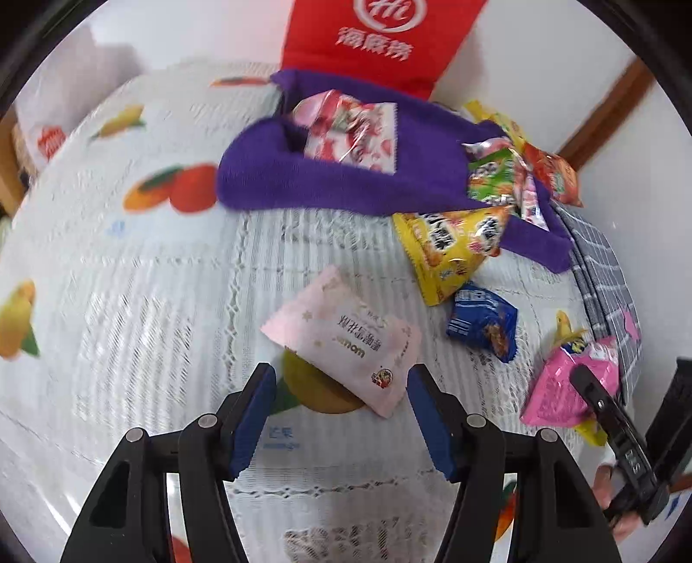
In this photo, of the point at <281, 464> and the small blue packet seen at <484, 325>, the one closer to the camera is the point at <281, 464>.
Comparing the fruit-print cloth seen at <151, 303> and the yellow triangular packet seen at <449, 243>, the smaller distance from the camera belongs to the fruit-print cloth.
The point at <227, 437> lies at roughly 7 cm from the camera.
In the real scene, the pale pink packet seen at <346, 342> and the yellow triangular packet seen at <449, 243> are separated by 9 cm, point to point.
The pale pink packet seen at <346, 342> appears at a camera distance of 13 cm.
When the point at <256, 515> and the point at <415, 119> are compared by camera distance, the farther is the point at <415, 119>.
The segment joining the fruit-print cloth seen at <151, 303> and the small blue packet seen at <484, 325> has a length of 20 cm.
